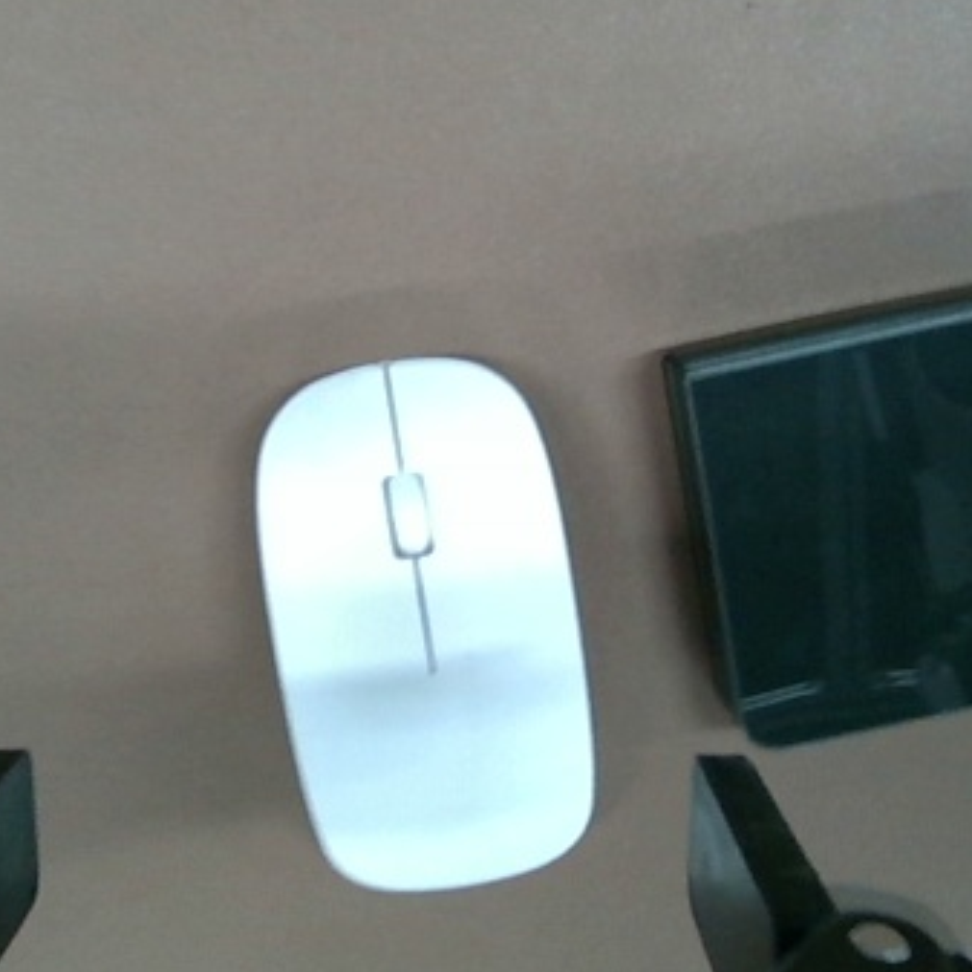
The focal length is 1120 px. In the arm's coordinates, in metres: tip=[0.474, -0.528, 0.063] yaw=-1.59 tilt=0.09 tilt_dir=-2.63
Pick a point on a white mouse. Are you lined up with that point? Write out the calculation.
White mouse: at (419, 615)
Where the gripper would land: (366, 691)
Offset right in the picture ≈ 0.011 m
Offset up in the picture ≈ 0.015 m
Picture right, in the arm's axes = (cos(yaw), sin(yaw)) = (cos(-1.59), sin(-1.59)) = (-0.019, -1.000)
Picture up, in the arm's axes = (-sin(yaw), cos(yaw)) = (1.000, -0.019)
Move = offset right · picture right + offset up · picture up = 0.011 · (-0.019, -1.000) + 0.015 · (1.000, -0.019) = (0.015, -0.011) m
Target = tip + move = (0.474, -0.528) + (0.015, -0.011) = (0.489, -0.539) m
Distance to move = √(0.015² + (-0.011)²) = 0.019 m
Lined up (within 0.02 m)? 0.019 < 0.02, so yes
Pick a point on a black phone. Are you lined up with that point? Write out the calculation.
Black phone: at (878, 514)
Where the gripper would land: (366, 691)
Offset right in the picture ≈ 0.101 m
Offset up in the picture ≈ 0.027 m
Picture right, in the arm's axes = (cos(yaw), sin(yaw)) = (cos(-1.59), sin(-1.59)) = (-0.019, -1.000)
Picture up, in the arm's axes = (-sin(yaw), cos(yaw)) = (1.000, -0.019)
Move = offset right · picture right + offset up · picture up = 0.101 · (-0.019, -1.000) + 0.027 · (1.000, -0.019) = (0.025, -0.102) m
Target = tip + move = (0.474, -0.528) + (0.025, -0.102) = (0.499, -0.630) m
Distance to move = √(0.025² + (-0.102)²) = 0.105 m
Lined up (within 0.02 m)? 0.105 ≥ 0.02, so no
